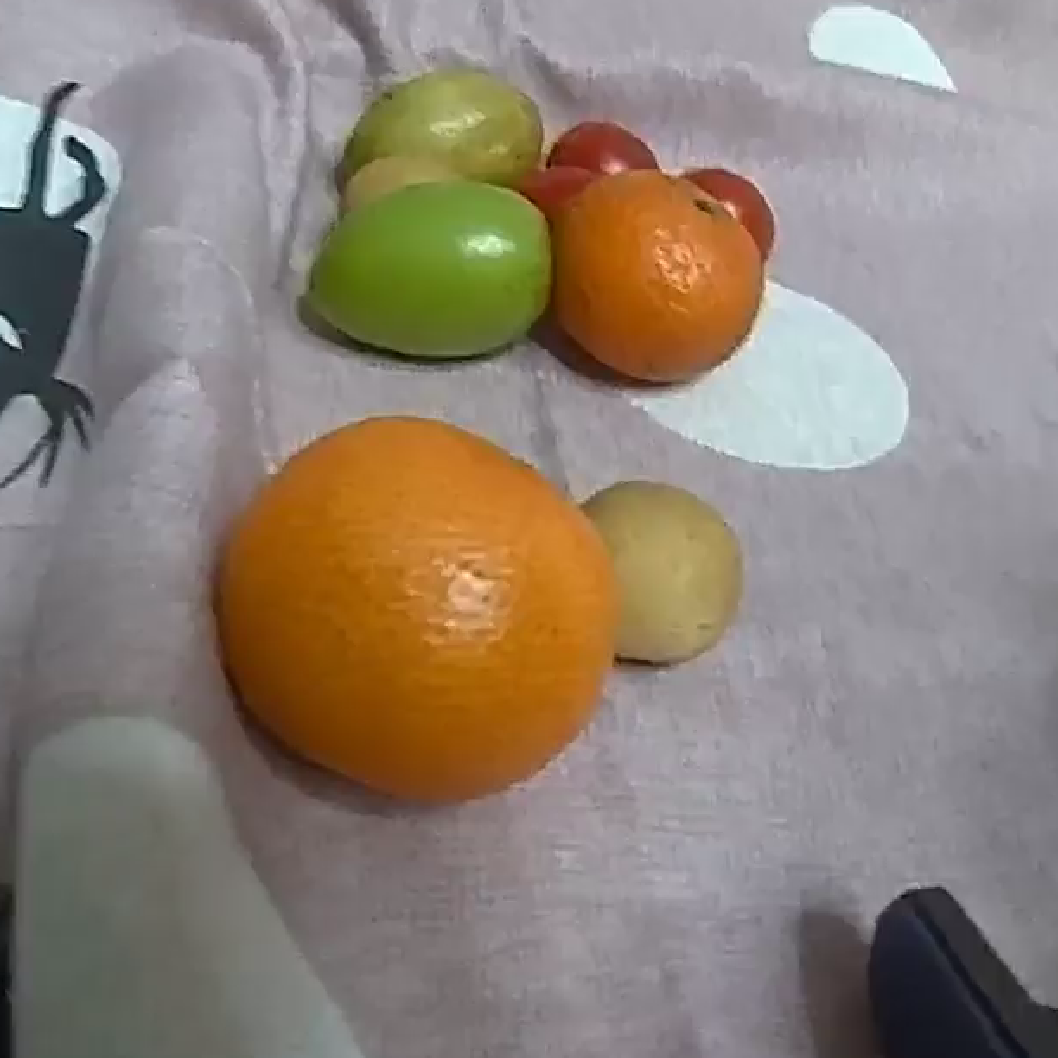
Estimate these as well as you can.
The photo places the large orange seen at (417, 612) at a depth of 103 mm.
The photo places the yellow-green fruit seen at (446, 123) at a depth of 215 mm.
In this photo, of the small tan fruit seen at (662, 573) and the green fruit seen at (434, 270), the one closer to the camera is the small tan fruit.
